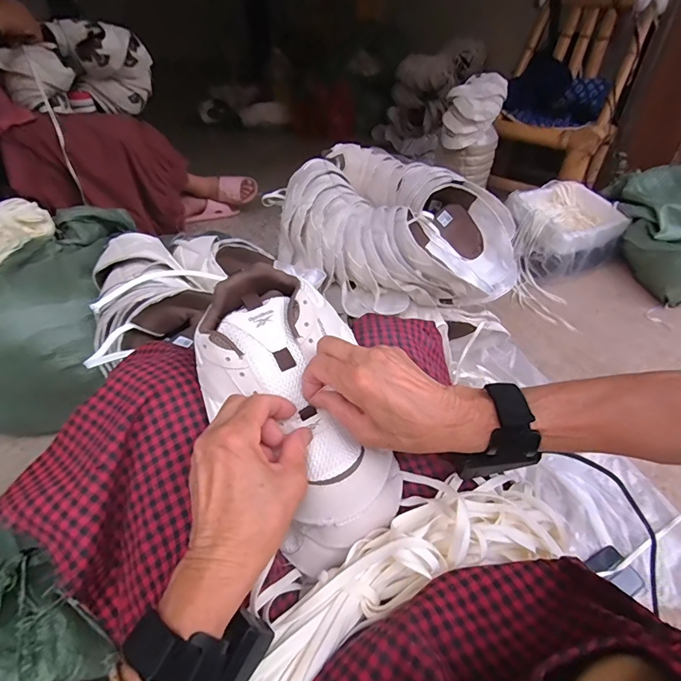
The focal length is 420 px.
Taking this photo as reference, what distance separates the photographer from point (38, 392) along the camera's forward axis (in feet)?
2.37

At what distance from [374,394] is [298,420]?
8.5cm

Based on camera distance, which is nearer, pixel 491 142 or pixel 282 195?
pixel 282 195

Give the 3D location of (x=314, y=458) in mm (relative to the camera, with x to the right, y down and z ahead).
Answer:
(-22, 99, 356)

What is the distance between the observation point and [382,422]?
32.2 centimetres

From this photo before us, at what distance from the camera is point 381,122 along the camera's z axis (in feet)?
7.54

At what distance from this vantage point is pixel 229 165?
2043 millimetres

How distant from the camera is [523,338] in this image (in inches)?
44.03

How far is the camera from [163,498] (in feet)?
1.11

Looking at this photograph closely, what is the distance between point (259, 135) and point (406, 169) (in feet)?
5.30

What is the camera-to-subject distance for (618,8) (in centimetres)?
140.2

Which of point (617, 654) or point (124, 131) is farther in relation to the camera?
point (124, 131)

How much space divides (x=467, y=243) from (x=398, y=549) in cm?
75.6

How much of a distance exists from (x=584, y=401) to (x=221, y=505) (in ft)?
0.87

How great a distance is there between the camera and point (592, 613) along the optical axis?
0.26m

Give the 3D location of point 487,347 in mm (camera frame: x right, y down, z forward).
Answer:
(373, 19, 1072)

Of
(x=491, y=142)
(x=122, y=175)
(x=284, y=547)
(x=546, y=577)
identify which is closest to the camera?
(x=546, y=577)

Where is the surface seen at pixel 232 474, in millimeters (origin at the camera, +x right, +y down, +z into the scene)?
(-70, 86, 273)

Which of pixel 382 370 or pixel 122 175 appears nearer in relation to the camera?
pixel 382 370

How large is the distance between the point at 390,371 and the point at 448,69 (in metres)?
2.10

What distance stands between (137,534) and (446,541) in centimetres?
24.3

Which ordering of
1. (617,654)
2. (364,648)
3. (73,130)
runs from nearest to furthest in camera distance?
(617,654) < (364,648) < (73,130)

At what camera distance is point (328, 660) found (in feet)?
0.96
